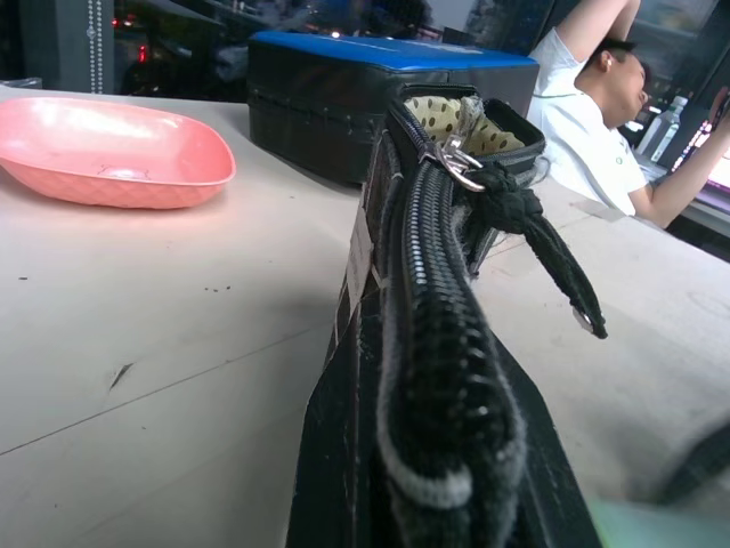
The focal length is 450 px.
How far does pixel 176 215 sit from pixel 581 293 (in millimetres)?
283

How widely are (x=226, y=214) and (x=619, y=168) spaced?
39.09 inches

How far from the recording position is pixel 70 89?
0.619 m

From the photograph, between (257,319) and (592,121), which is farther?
(592,121)

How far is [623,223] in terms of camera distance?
0.607m

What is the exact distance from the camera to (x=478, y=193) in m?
0.089

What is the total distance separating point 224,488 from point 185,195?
0.204 metres

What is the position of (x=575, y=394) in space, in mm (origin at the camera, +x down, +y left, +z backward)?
(66, -119, -253)

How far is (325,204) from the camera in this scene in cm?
39.5

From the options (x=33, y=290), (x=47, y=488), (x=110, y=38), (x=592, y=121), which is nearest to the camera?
(x=47, y=488)

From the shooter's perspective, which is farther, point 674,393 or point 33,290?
point 674,393

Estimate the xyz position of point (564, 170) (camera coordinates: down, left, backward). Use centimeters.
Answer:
(-22.6, -42.1, -94.7)

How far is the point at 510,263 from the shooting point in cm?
38.7

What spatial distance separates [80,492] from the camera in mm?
139

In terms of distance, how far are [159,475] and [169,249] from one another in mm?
155

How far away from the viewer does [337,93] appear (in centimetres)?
38.2

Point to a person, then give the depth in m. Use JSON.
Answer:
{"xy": [594, 126], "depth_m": 0.969}

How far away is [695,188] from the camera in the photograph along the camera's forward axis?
103.1cm
